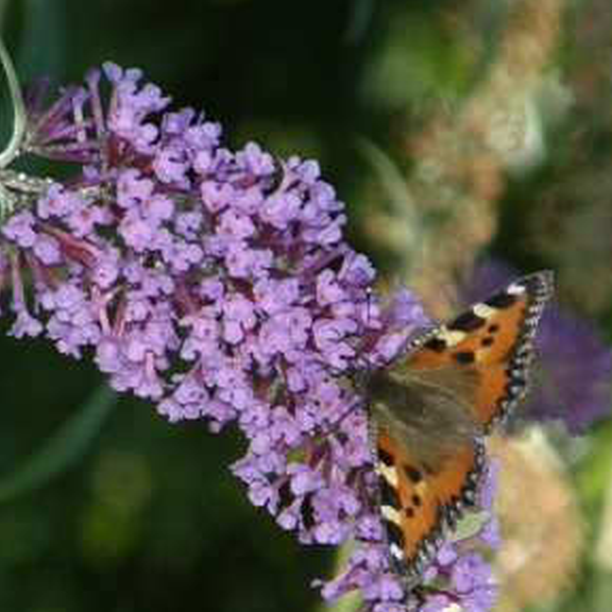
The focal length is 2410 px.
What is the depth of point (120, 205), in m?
0.332
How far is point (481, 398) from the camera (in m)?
0.382
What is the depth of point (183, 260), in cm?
33.4
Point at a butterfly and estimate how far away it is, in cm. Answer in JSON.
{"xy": [445, 415], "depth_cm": 37.1}
